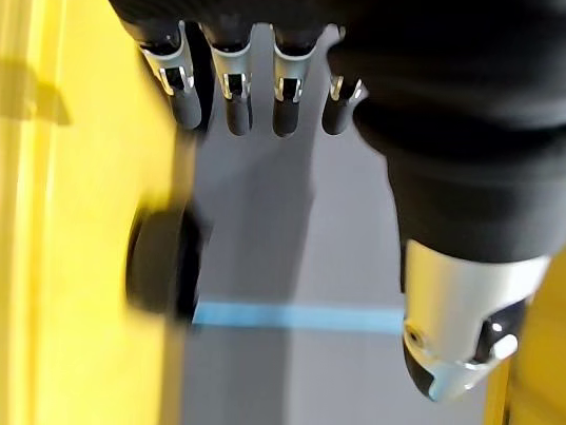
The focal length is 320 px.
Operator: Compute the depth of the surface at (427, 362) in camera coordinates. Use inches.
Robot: 3.5 inches.
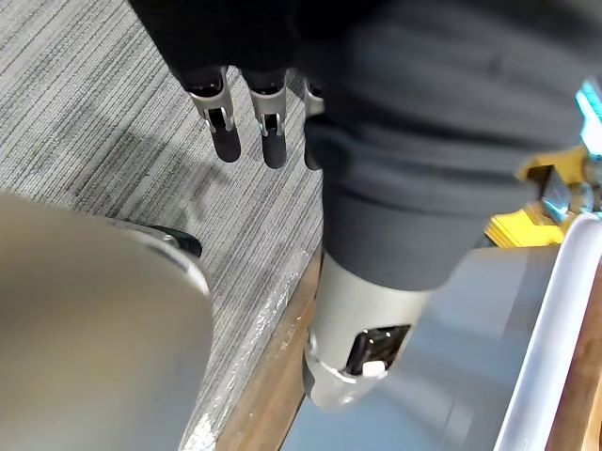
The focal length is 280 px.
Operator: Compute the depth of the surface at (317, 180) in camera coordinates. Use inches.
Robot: 24.6 inches.
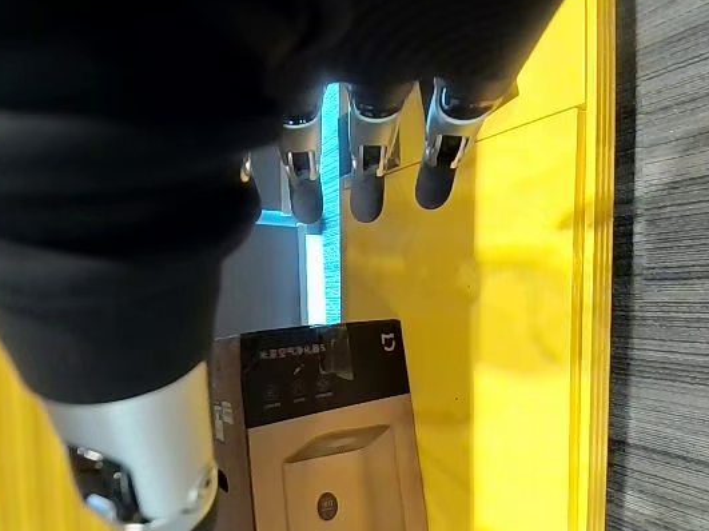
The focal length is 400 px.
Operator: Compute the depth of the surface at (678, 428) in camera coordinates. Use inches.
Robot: 18.7 inches.
